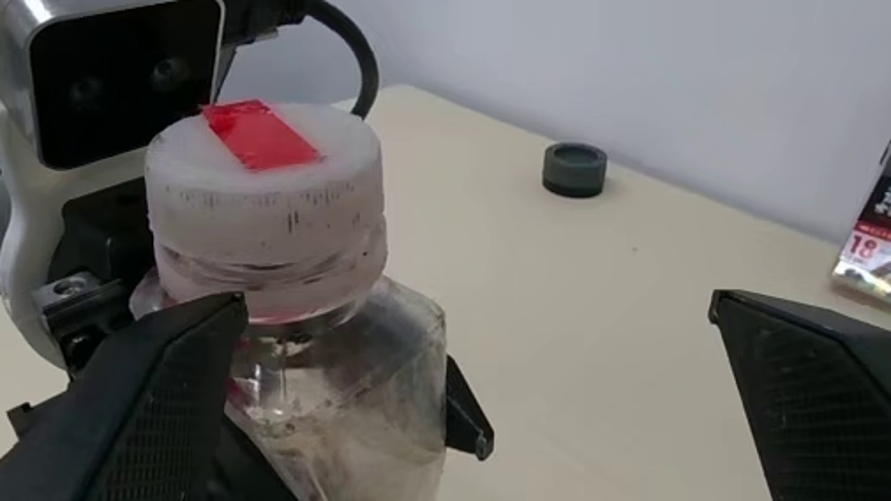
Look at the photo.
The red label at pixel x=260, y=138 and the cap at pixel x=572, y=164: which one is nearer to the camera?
The nearer one is the red label.
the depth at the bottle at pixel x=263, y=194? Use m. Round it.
I'd say 0.11 metres.
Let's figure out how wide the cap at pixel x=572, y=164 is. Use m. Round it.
I'd say 0.06 metres.
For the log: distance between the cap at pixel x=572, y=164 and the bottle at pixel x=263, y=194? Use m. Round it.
Estimated: 0.63 metres.
